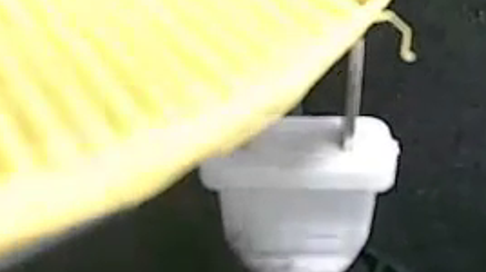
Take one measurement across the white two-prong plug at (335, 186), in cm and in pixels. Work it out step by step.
True span ≈ 2.8 cm
Edge pixels: (231, 244), (399, 151)
Apparent span = √((399 - 231)² + (244 - 151)²) = 192 px
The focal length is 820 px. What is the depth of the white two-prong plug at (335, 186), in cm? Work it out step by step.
Depth = focal length × true span / apparent span = 820 × 2.8 / 192 = 12.0 cm
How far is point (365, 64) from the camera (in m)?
0.18
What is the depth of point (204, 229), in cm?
16.9
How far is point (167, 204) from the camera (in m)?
0.17
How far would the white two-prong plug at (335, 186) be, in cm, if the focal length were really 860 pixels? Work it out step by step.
Depth = focal length × true span / apparent span = 860 × 2.8 / 192 = 12.5 cm
